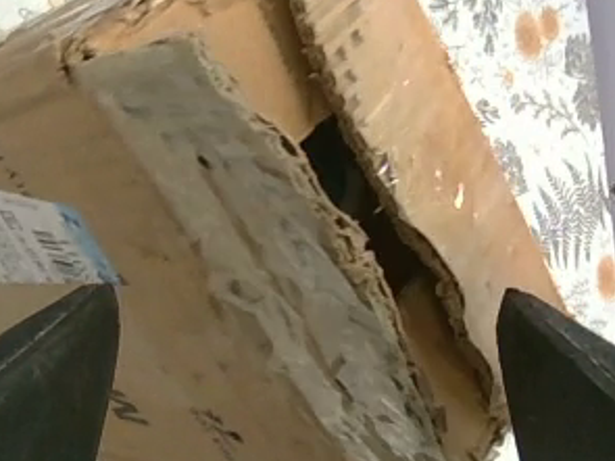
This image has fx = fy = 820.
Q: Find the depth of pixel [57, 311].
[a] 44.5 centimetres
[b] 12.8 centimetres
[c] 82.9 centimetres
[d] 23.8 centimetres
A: [b] 12.8 centimetres
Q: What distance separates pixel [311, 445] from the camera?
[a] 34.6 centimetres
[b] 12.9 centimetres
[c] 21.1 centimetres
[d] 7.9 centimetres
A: [c] 21.1 centimetres
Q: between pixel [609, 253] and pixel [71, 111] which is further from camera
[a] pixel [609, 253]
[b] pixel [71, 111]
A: [a] pixel [609, 253]
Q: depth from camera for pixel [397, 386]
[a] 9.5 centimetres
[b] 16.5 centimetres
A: [b] 16.5 centimetres
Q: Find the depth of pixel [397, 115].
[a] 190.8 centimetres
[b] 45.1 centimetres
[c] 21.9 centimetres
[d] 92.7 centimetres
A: [c] 21.9 centimetres
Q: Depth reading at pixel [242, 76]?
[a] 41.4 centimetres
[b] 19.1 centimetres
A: [b] 19.1 centimetres
